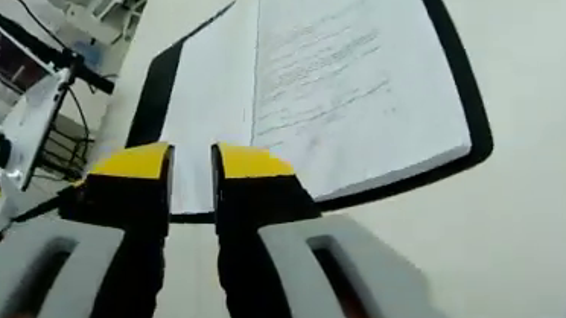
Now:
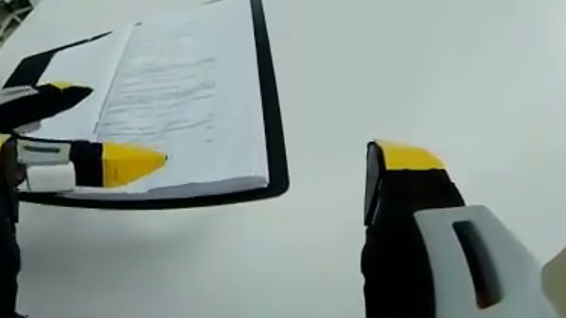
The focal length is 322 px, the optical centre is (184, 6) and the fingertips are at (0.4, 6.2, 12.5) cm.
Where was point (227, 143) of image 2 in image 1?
[415, 106]
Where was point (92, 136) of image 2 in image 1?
[251, 137]
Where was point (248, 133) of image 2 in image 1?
[435, 87]
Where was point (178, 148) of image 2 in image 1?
[360, 127]
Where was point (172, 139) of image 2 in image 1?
[349, 116]
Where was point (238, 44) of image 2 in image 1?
out of view
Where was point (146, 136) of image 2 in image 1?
[316, 119]
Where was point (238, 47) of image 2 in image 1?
out of view
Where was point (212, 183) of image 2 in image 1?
[412, 166]
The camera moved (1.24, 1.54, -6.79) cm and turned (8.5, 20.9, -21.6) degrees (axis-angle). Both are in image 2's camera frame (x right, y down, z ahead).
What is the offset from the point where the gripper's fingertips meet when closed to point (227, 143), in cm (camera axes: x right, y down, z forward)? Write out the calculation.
Same point in image 1: (415, 106)
Lens distortion: too large to triangulate
Depth by eye ≈ 25.4 cm
Right of the camera ≈ 3.7 cm
Down from the camera ≈ 11.6 cm
Offset = (right, down, depth) − fingertips = (3.7, 11.6, 25.4) − (0.4, 6.2, 12.5) = (3.3, 5.4, 12.9) cm
If I closed now, would that point be between the fingertips? no
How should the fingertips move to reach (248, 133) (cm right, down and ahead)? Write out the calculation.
Same point in image 1: (435, 87)
Lens distortion: too large to triangulate
Depth by eye ≈ 25.5 cm
Right of the camera ≈ 5.4 cm
Down from the camera ≈ 10.7 cm
Offset = (right, down, depth) − fingertips = (5.4, 10.7, 25.5) − (0.4, 6.2, 12.5) = (5.0, 4.5, 13.0) cm
If I closed now, would that point be between the fingertips? no
